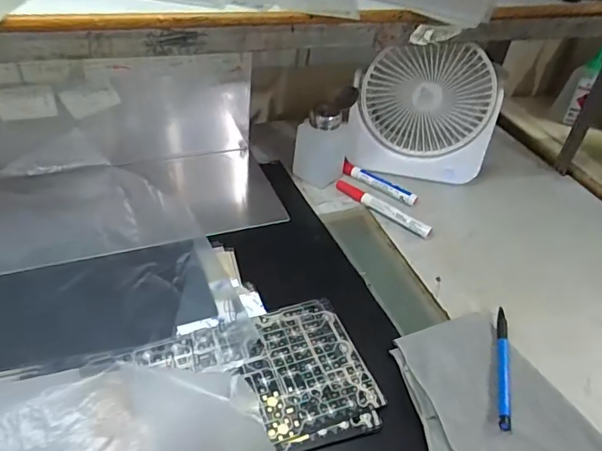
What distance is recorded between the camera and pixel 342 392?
0.422 m

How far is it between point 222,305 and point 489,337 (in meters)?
0.264

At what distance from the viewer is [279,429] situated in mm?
390

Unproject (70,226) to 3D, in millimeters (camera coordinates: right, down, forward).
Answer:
(-260, 1, 558)

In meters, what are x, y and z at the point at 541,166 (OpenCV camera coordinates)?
(0.386, -0.095, 0.775)

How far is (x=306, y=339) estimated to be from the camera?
0.461 m

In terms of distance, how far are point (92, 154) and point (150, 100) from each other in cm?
10.4

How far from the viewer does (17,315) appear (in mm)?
455

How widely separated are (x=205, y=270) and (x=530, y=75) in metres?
0.800

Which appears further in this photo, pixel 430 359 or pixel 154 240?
pixel 154 240

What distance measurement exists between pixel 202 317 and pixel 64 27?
27.0 centimetres

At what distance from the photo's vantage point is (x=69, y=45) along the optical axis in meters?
0.387

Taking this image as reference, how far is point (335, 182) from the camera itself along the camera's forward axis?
0.675 m

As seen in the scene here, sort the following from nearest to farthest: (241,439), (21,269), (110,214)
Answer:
(241,439), (21,269), (110,214)

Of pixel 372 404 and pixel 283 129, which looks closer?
pixel 372 404

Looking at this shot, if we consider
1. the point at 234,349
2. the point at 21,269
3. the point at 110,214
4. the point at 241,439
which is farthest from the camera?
the point at 110,214

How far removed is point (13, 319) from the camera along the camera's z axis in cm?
45.1

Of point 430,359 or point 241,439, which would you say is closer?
point 241,439

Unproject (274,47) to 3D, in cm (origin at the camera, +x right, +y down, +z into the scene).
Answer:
(-2.4, -16.2, 44.2)

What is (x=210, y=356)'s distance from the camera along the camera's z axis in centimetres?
43.5

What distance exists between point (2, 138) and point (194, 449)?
48.2 cm

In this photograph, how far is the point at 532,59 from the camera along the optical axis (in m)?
0.936

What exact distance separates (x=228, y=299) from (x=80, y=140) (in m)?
0.305
